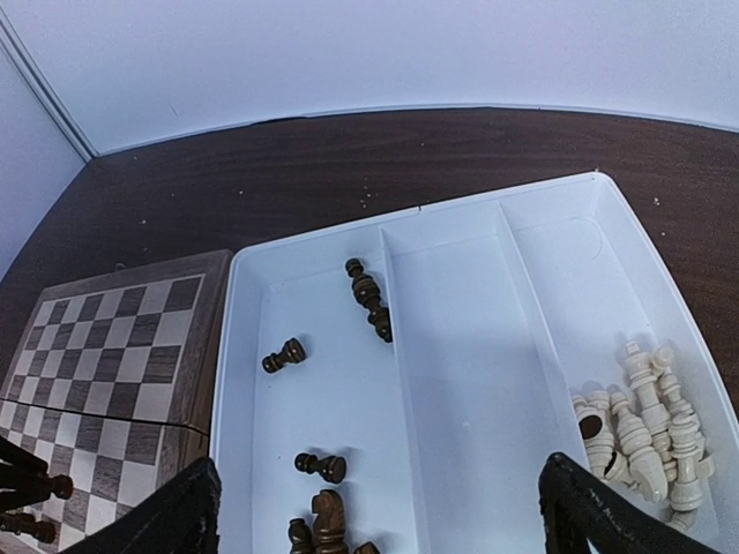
**Locate the white tray and estimate the distance from the camera (centimetres).**
column 462, row 382, 21.3 cm

**How far is it from the surface at column 184, row 136 over to the surface at column 649, row 362? I need it in centimetres.**
My estimate is 62.4 cm.

